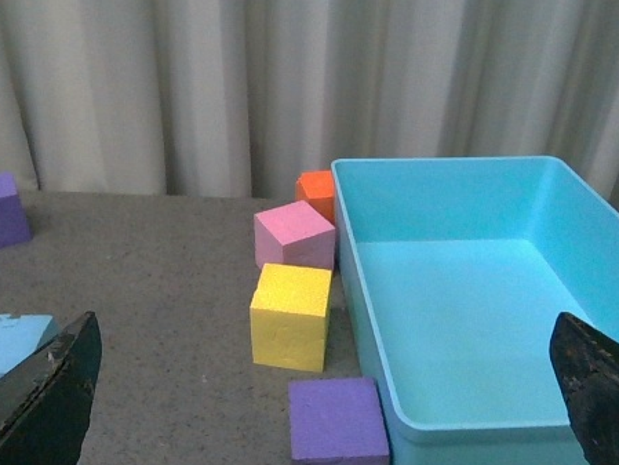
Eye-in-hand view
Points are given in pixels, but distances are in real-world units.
dist the spot at x=506, y=265 to the spot at x=556, y=177?
Answer: 10.4cm
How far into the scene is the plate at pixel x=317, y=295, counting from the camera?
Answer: no plate in this image
Give a pixel on a curtain, and its distance along the optical axis in cm.
Answer: x=243, y=20, 59.9cm
Give a pixel on the pink cube, and its distance along the optical axis in cm.
Answer: x=295, y=236, 51.3cm
Let me know the depth of the grey table at pixel x=146, y=447.
Answer: 39.3cm
I'd like the distance from the camera to the spot at x=381, y=200.
Answer: 59.8cm
